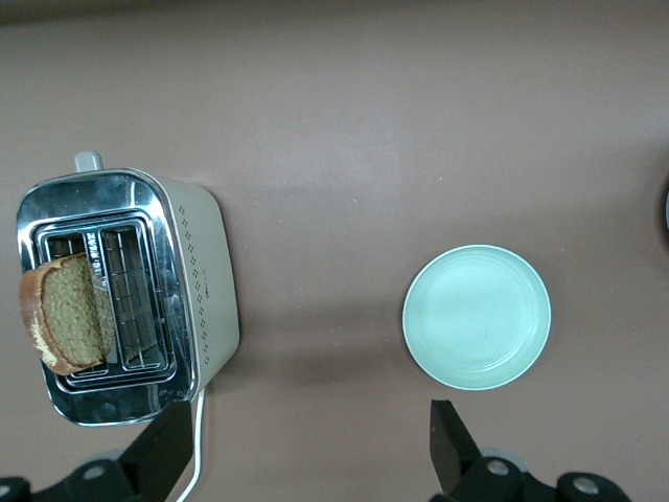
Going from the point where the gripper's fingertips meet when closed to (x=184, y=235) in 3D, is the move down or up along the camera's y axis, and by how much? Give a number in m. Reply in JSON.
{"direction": "up", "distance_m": 0.082}

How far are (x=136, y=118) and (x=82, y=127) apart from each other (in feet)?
0.25

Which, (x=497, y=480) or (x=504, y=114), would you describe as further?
(x=504, y=114)

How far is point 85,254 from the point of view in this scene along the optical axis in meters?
0.40

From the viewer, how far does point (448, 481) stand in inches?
4.77

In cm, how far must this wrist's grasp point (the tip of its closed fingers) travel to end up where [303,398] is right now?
43.8

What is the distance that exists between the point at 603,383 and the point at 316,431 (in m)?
0.41

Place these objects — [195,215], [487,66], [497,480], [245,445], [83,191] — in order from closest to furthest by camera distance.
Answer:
1. [497,480]
2. [83,191]
3. [195,215]
4. [487,66]
5. [245,445]

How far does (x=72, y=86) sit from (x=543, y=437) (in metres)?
0.82

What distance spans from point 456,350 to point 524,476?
1.577 feet

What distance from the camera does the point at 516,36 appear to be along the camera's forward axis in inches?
21.00

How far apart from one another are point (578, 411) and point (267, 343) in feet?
1.49

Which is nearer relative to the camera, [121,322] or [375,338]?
[121,322]

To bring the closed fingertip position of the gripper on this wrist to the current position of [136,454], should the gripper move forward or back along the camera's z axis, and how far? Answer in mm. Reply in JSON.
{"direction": "back", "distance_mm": 49}

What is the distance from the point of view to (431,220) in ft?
1.82

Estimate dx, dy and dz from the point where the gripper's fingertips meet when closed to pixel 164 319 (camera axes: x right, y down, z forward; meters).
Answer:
(-0.155, -0.001, 0.221)

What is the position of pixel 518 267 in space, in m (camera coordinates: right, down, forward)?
(0.244, 0.016, 0.544)

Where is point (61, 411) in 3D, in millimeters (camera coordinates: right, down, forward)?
(-270, 153, 392)

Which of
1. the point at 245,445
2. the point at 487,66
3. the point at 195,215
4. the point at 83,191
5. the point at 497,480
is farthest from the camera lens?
the point at 245,445

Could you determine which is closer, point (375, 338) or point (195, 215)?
point (195, 215)

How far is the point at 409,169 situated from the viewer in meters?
0.55

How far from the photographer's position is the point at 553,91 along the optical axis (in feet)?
1.77

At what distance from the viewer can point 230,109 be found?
54.7cm

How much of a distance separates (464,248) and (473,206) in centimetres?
6.1

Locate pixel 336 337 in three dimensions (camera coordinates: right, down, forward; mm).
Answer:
(-2, 115, 569)

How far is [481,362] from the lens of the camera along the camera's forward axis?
0.56m

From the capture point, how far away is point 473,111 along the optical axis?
0.54 meters
